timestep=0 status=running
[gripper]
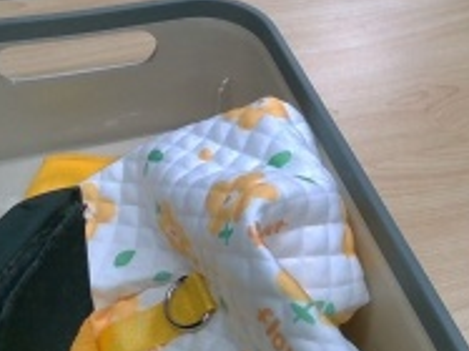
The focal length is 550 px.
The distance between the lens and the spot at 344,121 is 365mm.
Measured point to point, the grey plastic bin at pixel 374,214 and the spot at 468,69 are 257mm apart.
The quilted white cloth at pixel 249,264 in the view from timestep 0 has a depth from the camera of 166mm.
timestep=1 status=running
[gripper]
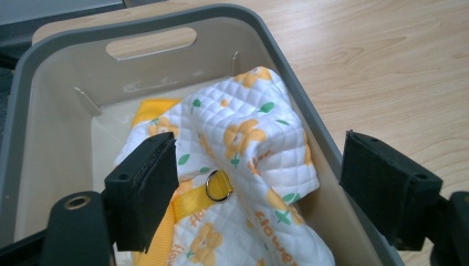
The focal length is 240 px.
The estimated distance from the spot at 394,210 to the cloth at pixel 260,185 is 56mm.
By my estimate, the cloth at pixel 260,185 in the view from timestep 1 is 115mm from the camera.
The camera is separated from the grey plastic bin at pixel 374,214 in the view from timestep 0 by 206mm.
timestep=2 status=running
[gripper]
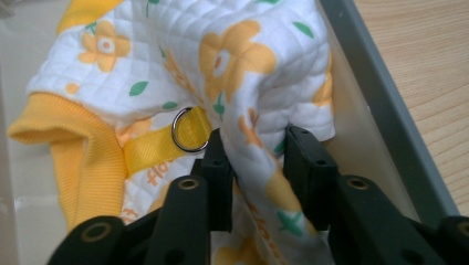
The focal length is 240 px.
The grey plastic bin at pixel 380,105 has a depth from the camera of 90mm.
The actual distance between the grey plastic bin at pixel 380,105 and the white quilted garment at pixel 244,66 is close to 56mm.
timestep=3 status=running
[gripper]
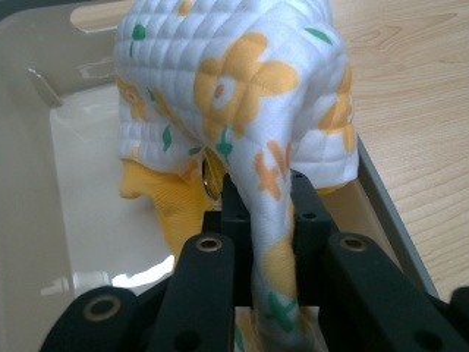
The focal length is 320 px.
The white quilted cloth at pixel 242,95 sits 83mm from the camera.
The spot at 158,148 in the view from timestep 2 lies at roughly 125mm from the camera.
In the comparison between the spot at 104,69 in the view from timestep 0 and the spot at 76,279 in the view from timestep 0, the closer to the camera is the spot at 76,279 in the view from timestep 0.
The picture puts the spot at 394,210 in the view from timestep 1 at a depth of 72mm.
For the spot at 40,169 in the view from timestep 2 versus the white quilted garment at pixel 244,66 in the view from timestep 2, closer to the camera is the white quilted garment at pixel 244,66 in the view from timestep 2.
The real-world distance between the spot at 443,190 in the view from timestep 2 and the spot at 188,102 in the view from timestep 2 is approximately 108mm.
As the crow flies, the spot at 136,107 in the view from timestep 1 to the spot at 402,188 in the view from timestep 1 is 253mm.
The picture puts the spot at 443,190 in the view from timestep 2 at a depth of 78mm.
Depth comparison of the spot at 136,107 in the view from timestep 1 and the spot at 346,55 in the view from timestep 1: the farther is the spot at 346,55 in the view from timestep 1.
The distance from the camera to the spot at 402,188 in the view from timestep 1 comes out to 69mm.
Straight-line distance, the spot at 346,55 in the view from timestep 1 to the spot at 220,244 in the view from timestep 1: 281mm.
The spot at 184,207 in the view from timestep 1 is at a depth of 187mm.
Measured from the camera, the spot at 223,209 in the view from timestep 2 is 76mm away.
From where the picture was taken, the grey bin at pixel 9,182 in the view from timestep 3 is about 175mm away.
